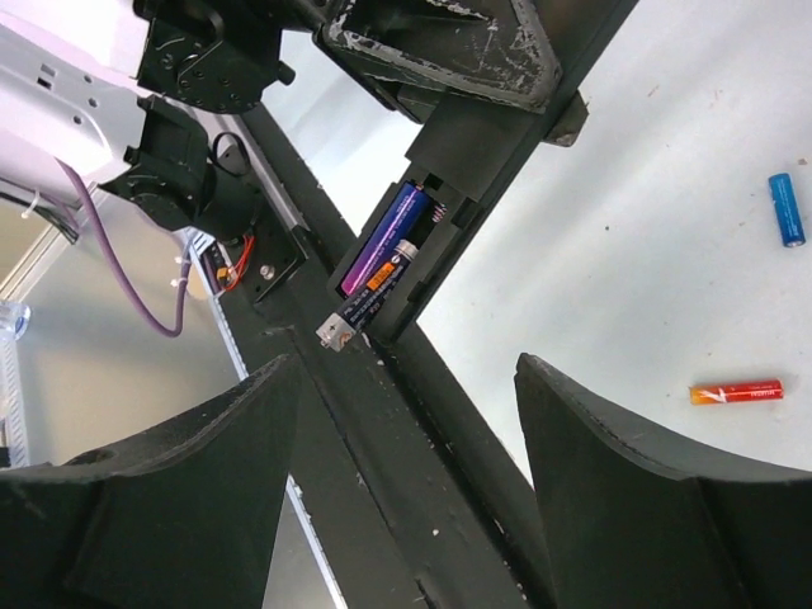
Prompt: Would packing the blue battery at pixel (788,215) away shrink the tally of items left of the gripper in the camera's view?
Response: no

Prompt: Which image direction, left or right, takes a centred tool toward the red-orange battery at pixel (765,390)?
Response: right

